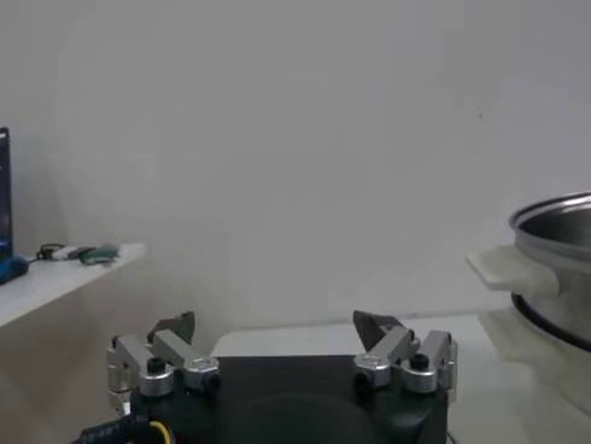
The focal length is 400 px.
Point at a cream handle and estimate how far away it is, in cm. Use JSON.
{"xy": [509, 272], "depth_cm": 31.0}
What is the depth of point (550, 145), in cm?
60.7
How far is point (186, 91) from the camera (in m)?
0.729
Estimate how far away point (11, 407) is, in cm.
96.5
